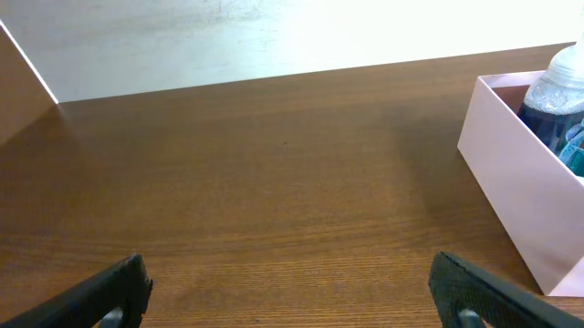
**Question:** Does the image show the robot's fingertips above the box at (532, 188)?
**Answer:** no

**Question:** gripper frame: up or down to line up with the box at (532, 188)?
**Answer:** down

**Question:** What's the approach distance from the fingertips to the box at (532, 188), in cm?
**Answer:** 12.6 centimeters

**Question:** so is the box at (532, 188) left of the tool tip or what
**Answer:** no

